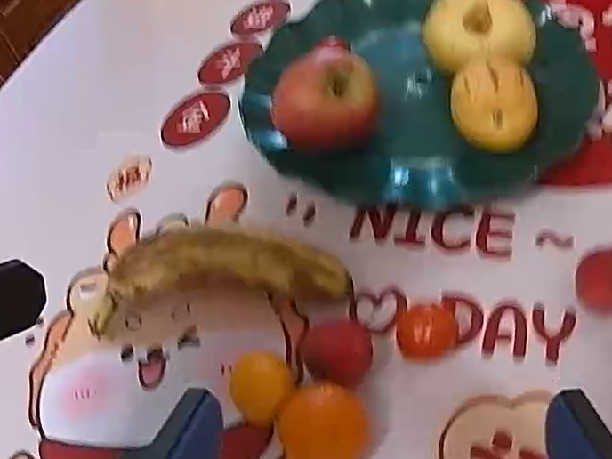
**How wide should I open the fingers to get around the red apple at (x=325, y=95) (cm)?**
6.2cm

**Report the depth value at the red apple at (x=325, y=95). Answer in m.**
0.296m

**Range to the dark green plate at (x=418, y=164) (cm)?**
32.4cm

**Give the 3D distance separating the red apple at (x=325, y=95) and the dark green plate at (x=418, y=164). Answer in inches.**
2.8in

